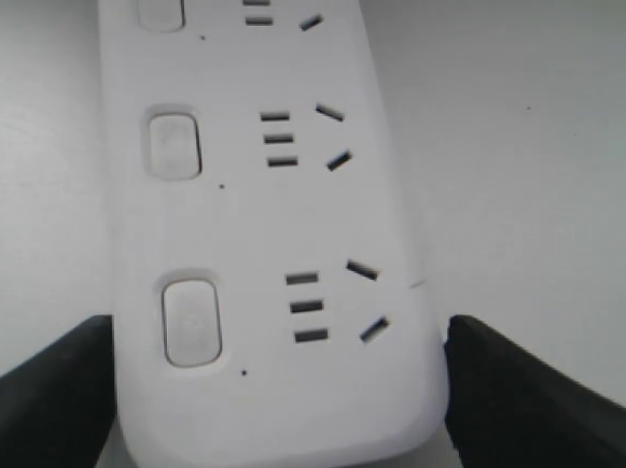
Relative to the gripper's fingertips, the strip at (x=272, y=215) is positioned 0.00 metres left, 0.03 metres up and 0.01 metres forward.
